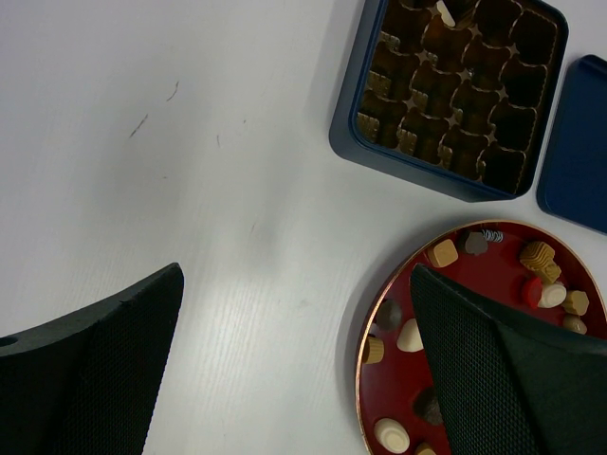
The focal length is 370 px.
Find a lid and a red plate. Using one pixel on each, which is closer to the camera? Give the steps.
Lid: pixel (572, 190), depth ≈ 41.9 cm
Red plate: pixel (389, 384), depth ≈ 36.5 cm
Depths: 36.5 < 41.9
Closer to the camera: red plate
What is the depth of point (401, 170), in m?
0.33
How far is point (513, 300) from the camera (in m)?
0.40
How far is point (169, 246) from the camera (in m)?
0.32
